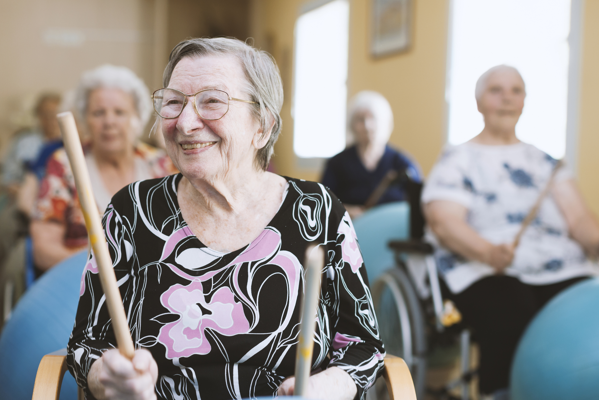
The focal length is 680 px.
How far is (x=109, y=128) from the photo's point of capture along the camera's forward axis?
90.0 inches

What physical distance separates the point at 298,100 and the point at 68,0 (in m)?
3.41

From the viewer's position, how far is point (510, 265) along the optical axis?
7.07 ft

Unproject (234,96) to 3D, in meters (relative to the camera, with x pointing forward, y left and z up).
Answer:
(1.13, 0.11, 0.17)

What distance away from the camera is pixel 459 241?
2.18 meters

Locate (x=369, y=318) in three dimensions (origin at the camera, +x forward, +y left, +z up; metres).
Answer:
(1.17, -0.12, -0.21)

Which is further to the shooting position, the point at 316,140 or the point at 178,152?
the point at 316,140

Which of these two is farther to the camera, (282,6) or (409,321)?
(282,6)

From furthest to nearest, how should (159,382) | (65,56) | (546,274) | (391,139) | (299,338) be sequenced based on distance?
1. (65,56)
2. (391,139)
3. (546,274)
4. (159,382)
5. (299,338)

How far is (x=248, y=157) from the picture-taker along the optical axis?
47.8 inches

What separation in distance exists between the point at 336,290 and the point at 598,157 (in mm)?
2296

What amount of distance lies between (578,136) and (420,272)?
1.18m

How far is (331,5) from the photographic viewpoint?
6.01 metres

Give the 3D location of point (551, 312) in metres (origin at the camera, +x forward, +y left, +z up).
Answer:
(1.85, -0.69, -0.31)

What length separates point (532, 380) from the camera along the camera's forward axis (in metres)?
1.78

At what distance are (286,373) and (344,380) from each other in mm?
101

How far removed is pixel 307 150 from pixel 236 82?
5444 millimetres

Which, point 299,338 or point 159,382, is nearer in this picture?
point 299,338

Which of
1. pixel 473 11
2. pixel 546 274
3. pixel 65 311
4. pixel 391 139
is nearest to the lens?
pixel 65 311

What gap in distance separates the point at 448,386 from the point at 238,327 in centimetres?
156

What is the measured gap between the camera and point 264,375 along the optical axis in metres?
1.11

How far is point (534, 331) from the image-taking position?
1.86 m

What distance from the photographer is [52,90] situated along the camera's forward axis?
8.08m
